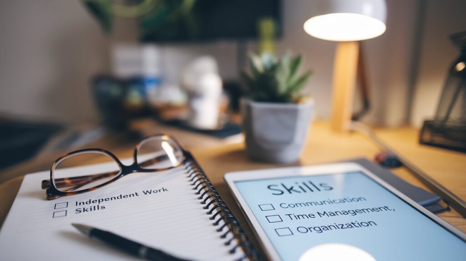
Between the potted plant at (276,108) and the tortoiseshell eyeglass frame, which is at greater depth? the potted plant
please estimate depth for the white ceramic pot 0.424 metres
Give me the depth of the eyeglasses. 0.385 metres
What's the distance from my viewpoint to the point at (432,39)? 0.565 metres
Camera distance of the point at (422,49)? 0.592 metres
Work out how far the point at (165,168) is from the camera's viewpoint. 0.378 metres
Find the depth of the point at (264,130). 0.427 metres
